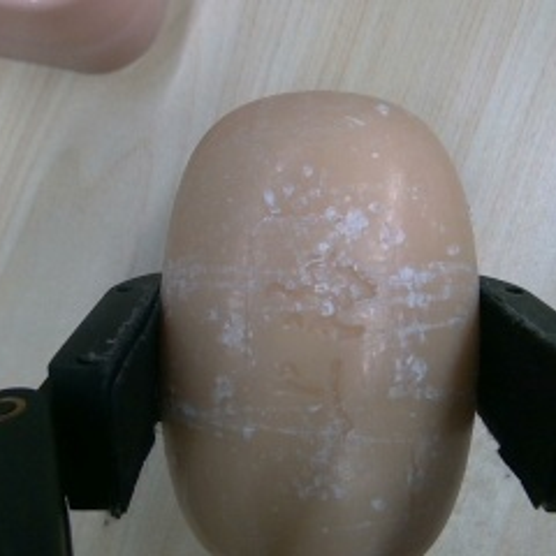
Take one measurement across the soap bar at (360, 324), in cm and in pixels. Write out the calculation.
True size ≈ 5.1 cm
Edges: (163, 324), (476, 324)
Apparent size = 476 - 163 = 313 px
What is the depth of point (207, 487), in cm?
7.8
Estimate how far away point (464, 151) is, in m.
0.140
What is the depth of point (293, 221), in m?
0.075
